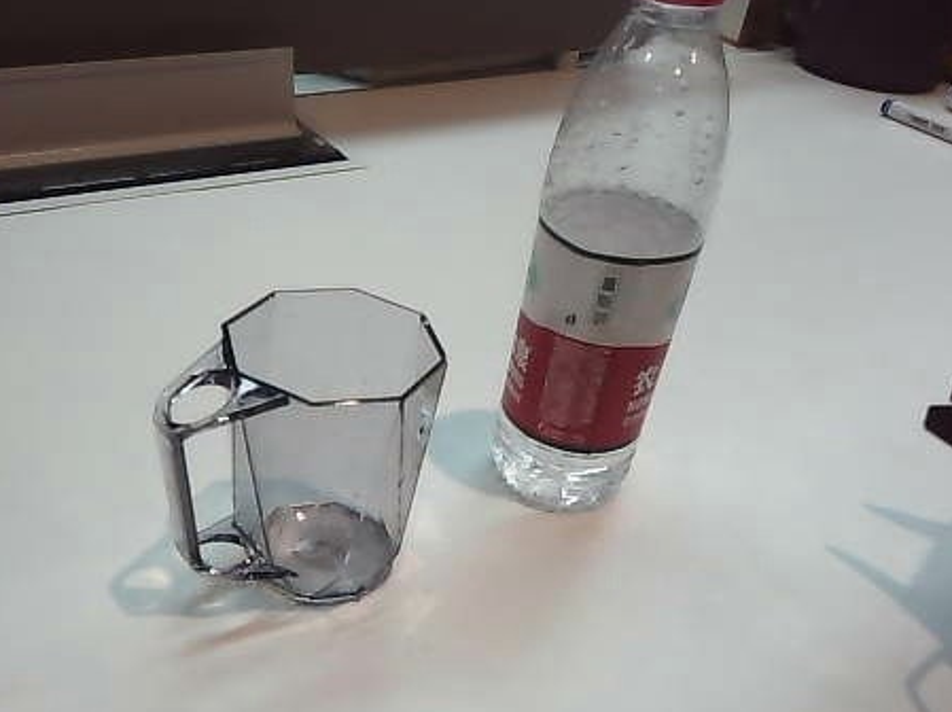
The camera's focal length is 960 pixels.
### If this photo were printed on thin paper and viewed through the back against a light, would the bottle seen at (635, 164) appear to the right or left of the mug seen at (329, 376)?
left

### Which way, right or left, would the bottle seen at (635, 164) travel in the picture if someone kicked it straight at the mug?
left

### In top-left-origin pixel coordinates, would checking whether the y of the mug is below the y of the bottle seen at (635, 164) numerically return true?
no

